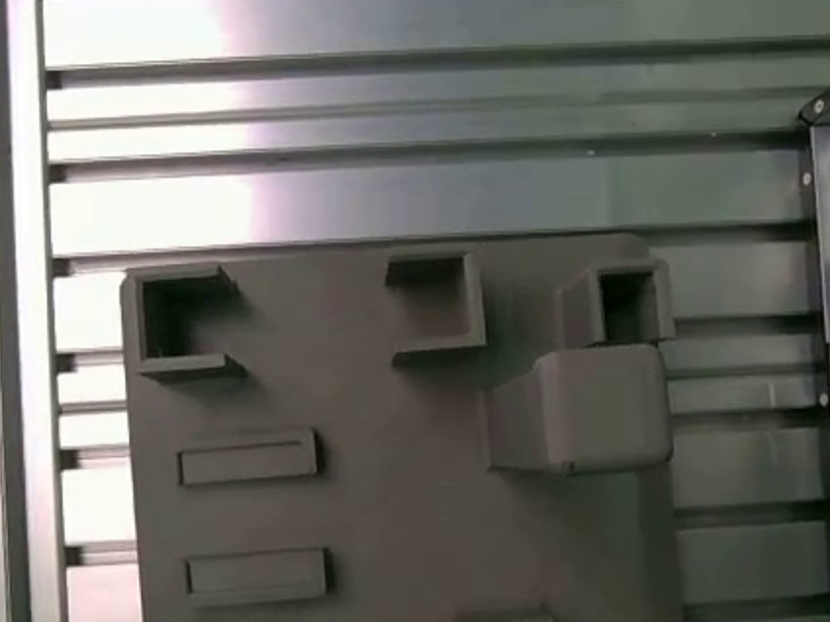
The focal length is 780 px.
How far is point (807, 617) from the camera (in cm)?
32.2
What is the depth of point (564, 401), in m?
0.18
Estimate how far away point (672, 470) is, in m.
0.32
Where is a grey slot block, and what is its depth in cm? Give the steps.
Location: (586, 413)
Edge pixels: (572, 351), (582, 472)
Size in the image = √((582 − 572)² + (472 − 351)²) = 121 px
True size ≈ 2.8 cm
Distance from the camera = focal length × true size ÷ size in the image = 780 × 2.8 ÷ 121 = 18.0 cm
